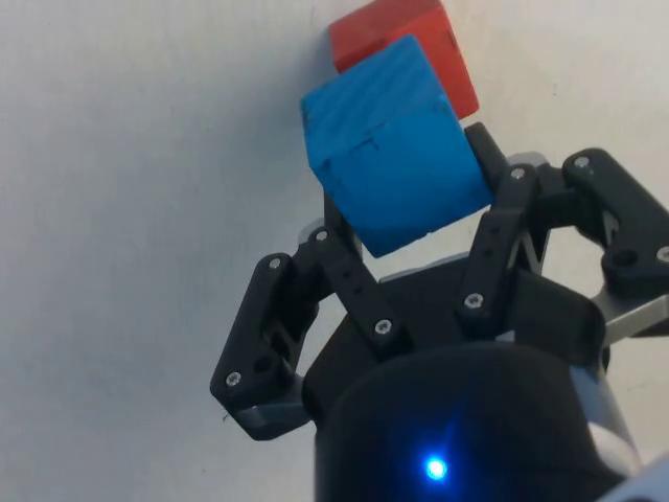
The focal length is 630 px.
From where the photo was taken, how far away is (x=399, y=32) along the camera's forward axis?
0.853ft

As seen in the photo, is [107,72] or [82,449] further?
[82,449]

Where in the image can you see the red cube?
(418,37)

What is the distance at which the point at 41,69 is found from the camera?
1.023 feet

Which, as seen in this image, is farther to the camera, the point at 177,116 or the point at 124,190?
the point at 124,190

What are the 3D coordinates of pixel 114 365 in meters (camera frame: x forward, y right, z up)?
(0.431, -0.150, -0.070)

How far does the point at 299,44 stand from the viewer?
311 millimetres

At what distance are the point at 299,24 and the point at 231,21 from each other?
0.032 metres

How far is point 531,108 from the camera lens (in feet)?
1.104

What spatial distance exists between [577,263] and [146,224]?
26.2cm

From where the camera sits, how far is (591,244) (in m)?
0.391

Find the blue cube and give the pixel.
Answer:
[392,146]

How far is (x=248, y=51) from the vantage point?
311mm

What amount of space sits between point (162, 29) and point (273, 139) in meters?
0.075

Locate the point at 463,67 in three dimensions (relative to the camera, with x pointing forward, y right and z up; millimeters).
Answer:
(268, 53, 82)

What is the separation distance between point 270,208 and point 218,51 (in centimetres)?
9.1

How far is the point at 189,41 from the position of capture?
30.7cm

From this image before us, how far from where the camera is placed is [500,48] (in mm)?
317

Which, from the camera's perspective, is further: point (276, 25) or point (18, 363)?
point (18, 363)
